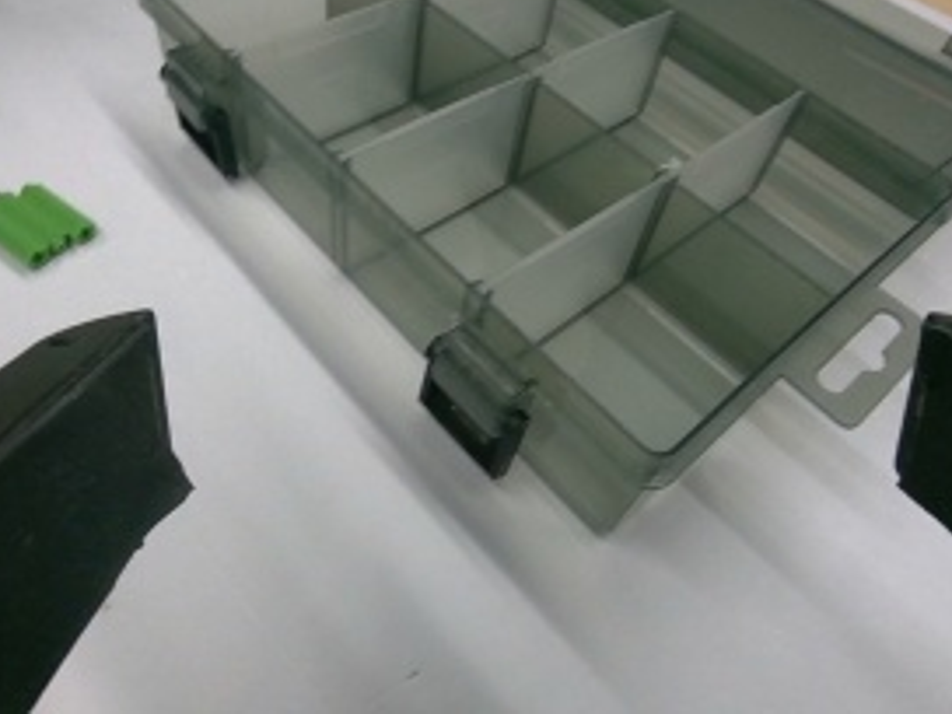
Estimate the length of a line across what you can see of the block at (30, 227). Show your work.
Real size ≈ 1.9 cm
Opposite edges: (12, 252), (54, 196)
Size in pixels = √((54 - 12)² + (252 - 196)²) = 70 px
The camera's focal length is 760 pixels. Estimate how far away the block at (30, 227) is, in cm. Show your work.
Distance from the camera = focal length × real size / size in pixels = 760 × 1.9 / 70 = 20.6 cm
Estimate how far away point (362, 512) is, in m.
0.167
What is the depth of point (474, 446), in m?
0.171
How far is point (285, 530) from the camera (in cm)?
16.3
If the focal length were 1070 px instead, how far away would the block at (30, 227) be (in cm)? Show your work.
Distance from the camera = focal length × real size / size in pixels = 1070 × 1.9 / 70 = 29.0 cm
